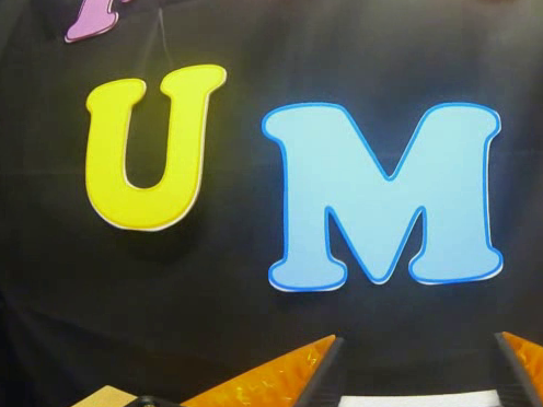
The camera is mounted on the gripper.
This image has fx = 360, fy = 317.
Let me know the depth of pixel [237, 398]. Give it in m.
0.102
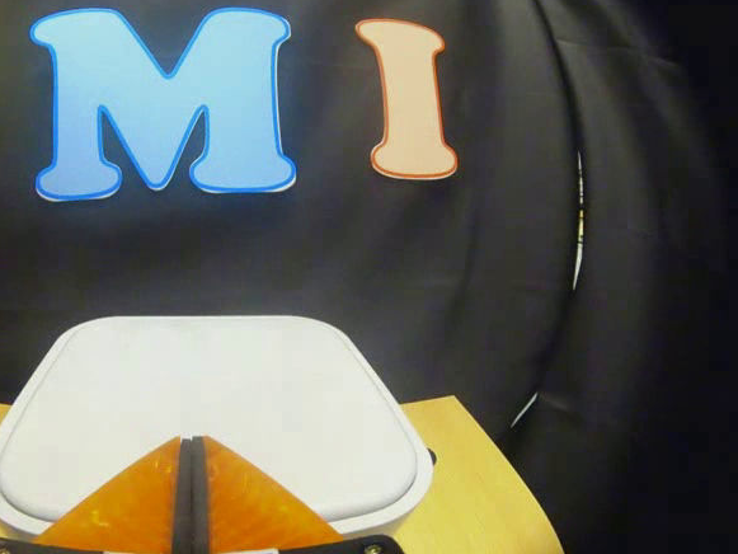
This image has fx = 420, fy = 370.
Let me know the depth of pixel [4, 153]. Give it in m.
0.320
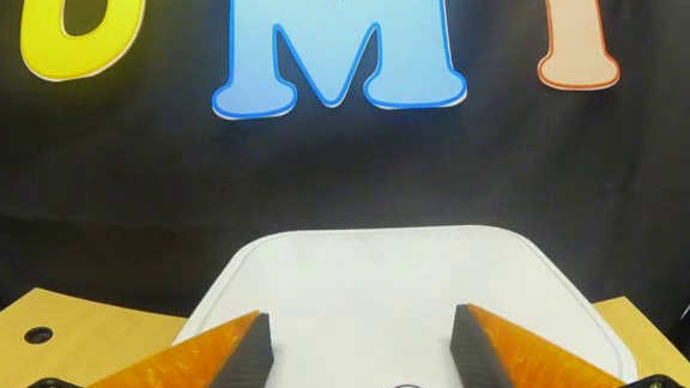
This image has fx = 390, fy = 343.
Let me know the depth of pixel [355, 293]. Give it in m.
0.209
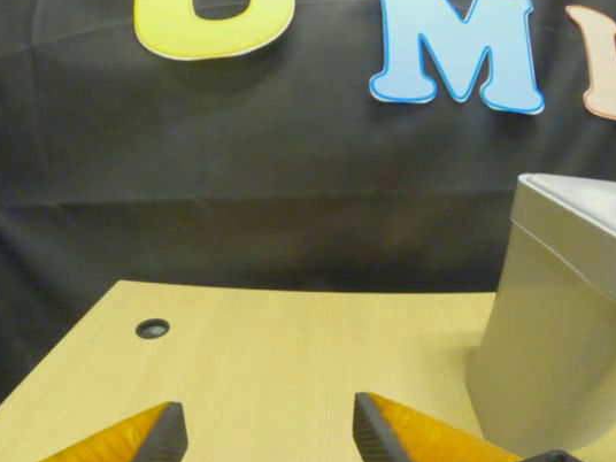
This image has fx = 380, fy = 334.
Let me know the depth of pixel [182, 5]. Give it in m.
0.513
